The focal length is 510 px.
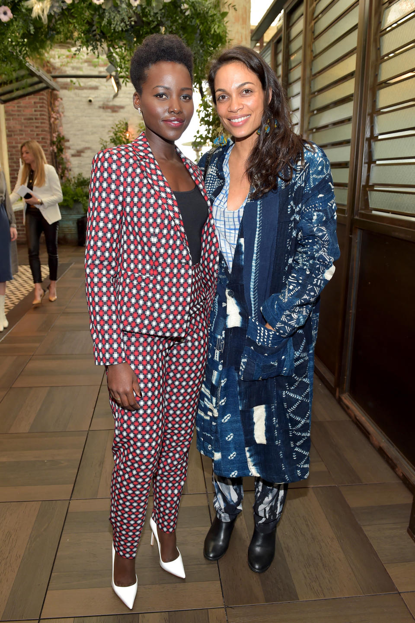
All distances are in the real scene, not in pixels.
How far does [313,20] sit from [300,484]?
2.90 m

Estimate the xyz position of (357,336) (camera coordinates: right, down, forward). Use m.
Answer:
(0.82, 0.14, 2.77)

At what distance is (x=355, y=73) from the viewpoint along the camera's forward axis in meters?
2.66

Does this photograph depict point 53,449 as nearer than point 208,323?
No

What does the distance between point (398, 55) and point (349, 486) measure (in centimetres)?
193

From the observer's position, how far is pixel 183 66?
1313 mm

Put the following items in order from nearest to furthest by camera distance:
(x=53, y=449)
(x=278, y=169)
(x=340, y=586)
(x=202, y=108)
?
(x=278, y=169) → (x=340, y=586) → (x=53, y=449) → (x=202, y=108)

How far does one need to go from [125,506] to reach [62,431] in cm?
130

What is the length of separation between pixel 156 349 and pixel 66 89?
33.2ft

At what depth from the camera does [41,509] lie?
209cm

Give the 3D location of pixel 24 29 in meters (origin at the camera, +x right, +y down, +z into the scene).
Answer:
(-1.18, -1.82, 3.27)

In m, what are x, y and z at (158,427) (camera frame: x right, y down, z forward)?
(-0.14, 0.34, 1.46)

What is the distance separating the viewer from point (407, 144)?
2234 mm

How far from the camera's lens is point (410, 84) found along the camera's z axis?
2.15 meters

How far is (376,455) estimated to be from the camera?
8.10ft

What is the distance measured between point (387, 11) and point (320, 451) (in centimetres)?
211

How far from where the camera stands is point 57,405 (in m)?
3.01

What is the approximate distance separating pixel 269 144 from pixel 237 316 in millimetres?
504

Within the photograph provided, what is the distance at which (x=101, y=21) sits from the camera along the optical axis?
330 cm

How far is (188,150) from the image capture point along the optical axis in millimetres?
9211

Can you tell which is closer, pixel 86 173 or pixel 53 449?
pixel 53 449

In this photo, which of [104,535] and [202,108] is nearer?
[104,535]

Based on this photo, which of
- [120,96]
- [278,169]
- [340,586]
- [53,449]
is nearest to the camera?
[278,169]
